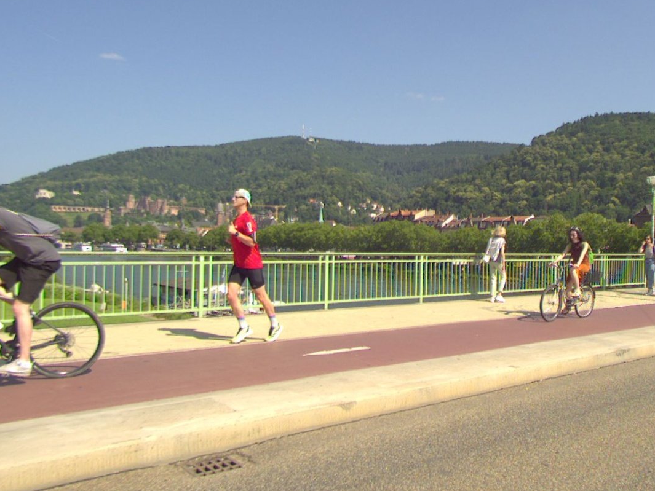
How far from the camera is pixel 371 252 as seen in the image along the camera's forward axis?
478 inches

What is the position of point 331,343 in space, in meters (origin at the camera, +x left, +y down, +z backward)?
(-0.07, 1.22, -7.95)

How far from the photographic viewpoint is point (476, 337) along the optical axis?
28.2ft

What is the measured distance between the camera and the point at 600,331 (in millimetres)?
9215

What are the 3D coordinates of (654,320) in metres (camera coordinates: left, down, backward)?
(-5.97, 1.32, -10.60)

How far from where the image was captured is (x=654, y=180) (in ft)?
60.7

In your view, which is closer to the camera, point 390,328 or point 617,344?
point 617,344

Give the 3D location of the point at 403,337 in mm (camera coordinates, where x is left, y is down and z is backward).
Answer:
(-1063, 1229, -8457)

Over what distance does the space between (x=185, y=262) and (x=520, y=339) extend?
17.4ft

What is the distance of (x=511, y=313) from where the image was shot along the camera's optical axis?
11193 mm

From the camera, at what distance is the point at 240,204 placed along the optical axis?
7.73m

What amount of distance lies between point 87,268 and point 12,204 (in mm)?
3501

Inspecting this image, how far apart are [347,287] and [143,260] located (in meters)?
3.89

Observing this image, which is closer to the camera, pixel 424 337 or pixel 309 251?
pixel 424 337

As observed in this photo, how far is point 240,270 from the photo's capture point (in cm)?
804

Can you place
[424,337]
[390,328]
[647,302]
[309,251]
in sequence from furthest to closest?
[647,302] → [309,251] → [390,328] → [424,337]

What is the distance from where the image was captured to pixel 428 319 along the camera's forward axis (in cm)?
1028

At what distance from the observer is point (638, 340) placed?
8.40 meters

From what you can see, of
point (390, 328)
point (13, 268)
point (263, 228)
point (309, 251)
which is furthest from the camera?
point (309, 251)

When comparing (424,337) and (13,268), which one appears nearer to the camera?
(13,268)

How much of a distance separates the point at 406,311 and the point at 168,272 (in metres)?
4.23

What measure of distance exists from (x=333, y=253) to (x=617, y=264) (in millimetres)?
10258

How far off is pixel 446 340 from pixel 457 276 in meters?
5.54
